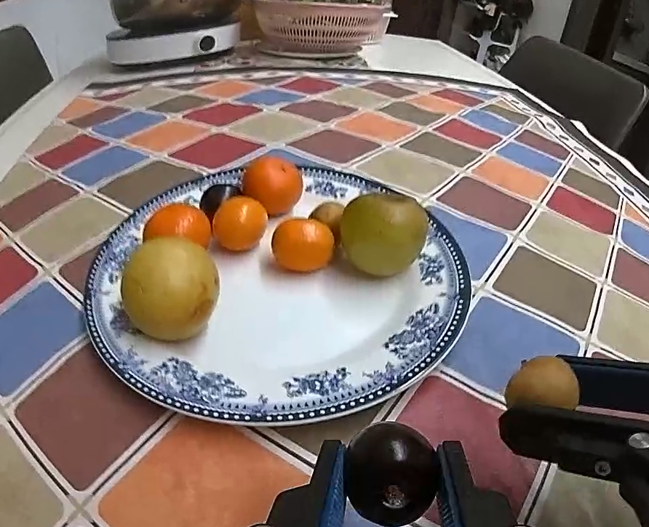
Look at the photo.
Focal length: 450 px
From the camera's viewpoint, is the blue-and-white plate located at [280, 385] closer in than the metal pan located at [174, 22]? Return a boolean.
True

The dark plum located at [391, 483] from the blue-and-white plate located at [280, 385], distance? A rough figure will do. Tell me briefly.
Roughly 4 inches.

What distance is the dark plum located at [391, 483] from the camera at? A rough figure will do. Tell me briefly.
The dark plum located at [391, 483] sits about 4 inches away.

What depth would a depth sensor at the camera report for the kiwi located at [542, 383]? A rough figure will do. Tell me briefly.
5 inches, roughly.

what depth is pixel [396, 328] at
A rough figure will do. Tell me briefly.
The depth is 9 inches.

